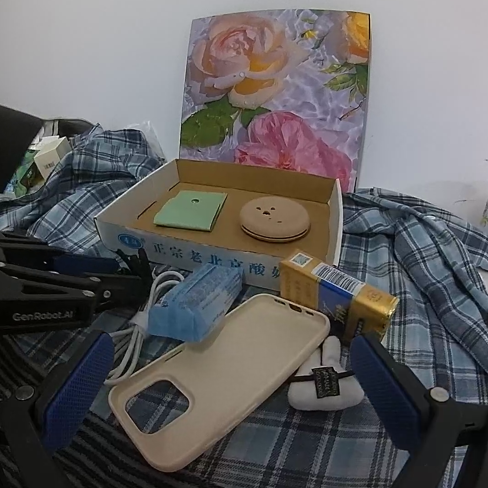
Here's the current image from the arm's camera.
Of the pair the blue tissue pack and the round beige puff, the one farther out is the round beige puff.
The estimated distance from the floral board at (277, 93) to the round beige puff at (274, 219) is 21 cm.
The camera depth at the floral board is 36 cm.
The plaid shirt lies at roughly 20 cm from the camera.
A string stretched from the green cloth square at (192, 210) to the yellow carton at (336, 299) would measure 22 cm.
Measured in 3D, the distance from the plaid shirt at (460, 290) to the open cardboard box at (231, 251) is 23 cm.
